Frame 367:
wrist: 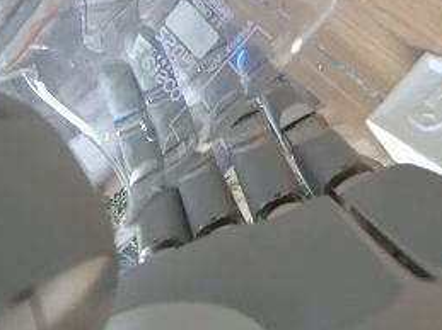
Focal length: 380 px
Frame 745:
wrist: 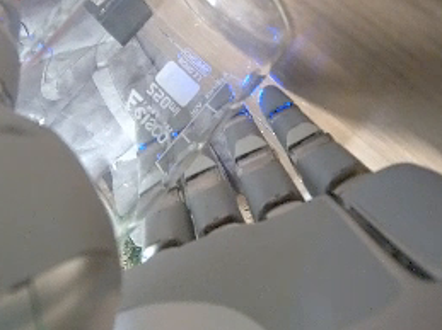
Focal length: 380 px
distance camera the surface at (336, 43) roughly 0.110 m
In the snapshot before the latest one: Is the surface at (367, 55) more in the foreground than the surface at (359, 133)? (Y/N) Y
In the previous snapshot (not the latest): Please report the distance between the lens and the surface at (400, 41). roughly 0.247 m
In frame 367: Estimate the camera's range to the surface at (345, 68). roughly 0.384 m
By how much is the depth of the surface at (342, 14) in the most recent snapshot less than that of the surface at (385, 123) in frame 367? 0.134 m
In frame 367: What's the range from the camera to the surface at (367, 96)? roughly 0.409 m
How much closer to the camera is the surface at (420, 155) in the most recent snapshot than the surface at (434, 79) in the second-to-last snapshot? 0.091 m
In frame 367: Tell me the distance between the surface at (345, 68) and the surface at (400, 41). roughly 0.138 m
